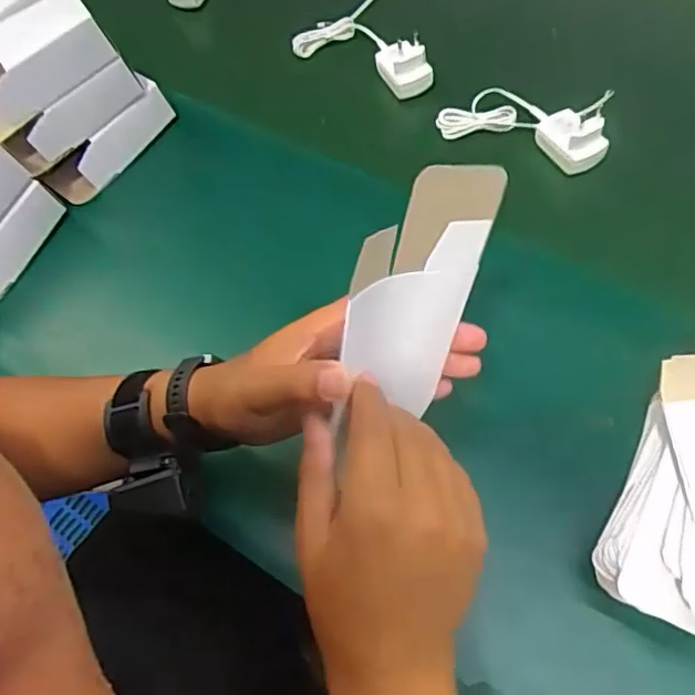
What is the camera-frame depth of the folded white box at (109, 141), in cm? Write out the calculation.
Opposite edges: (160, 91), (61, 199)
Real span across the line of sight ≈ 14.7 cm
Apparent span = √((160 - 61)² + (199 - 91)²) = 147 px
Focal length ≈ 620 px
Distance = focal length × real span / apparent span = 620 × 14.7 / 147 = 62.0 cm
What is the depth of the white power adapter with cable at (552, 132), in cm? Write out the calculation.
Opposite edges: (435, 126), (604, 130)
Real span across the line of sight ≈ 15.8 cm
Apparent span = √((604 - 435)² + (130 - 126)²) = 169 px
Distance = focal length × real span / apparent span = 620 × 15.8 / 169 = 58.0 cm
